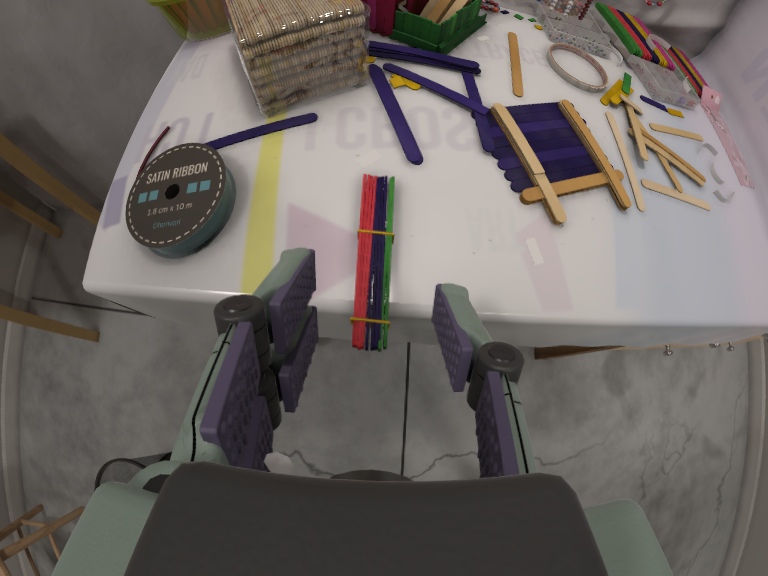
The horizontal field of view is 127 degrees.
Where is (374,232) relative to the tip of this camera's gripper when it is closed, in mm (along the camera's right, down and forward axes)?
(-2, -46, 76)

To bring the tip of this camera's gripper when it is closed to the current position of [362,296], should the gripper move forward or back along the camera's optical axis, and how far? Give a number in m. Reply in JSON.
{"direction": "forward", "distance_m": 0.067}

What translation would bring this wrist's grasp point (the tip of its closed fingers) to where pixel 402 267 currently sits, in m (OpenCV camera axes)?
(0.015, -0.025, 0.083)

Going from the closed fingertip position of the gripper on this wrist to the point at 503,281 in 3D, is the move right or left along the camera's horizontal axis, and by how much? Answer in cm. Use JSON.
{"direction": "right", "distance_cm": 8.1}

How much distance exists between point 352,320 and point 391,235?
5.7 centimetres

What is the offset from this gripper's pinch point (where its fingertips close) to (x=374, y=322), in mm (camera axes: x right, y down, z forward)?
(-2, 7, 63)

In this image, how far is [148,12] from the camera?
34.3 cm

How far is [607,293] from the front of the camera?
217 millimetres

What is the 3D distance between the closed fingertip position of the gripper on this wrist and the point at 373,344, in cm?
6.4

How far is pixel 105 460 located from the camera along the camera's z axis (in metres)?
0.791

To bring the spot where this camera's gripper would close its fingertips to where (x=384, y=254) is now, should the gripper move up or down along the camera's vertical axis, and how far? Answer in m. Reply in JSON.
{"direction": "up", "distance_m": 0.033}

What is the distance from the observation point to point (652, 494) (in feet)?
2.690

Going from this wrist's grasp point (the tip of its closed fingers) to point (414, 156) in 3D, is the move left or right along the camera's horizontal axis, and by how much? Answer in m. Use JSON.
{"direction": "right", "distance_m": 0.025}

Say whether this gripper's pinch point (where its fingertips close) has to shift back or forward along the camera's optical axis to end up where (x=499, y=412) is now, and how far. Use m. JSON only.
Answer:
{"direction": "back", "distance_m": 0.055}

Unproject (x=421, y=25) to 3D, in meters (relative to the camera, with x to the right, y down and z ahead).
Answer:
(0.033, -0.230, 0.244)

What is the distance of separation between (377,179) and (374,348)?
108mm

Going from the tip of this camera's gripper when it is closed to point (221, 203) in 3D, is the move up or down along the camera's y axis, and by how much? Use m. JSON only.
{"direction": "up", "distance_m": 0.068}

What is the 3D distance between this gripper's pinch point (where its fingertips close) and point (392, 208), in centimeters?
10.4

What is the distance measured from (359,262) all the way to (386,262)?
0.052ft

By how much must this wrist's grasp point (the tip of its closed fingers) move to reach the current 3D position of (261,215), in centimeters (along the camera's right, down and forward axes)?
(-7.9, -6.1, 8.9)
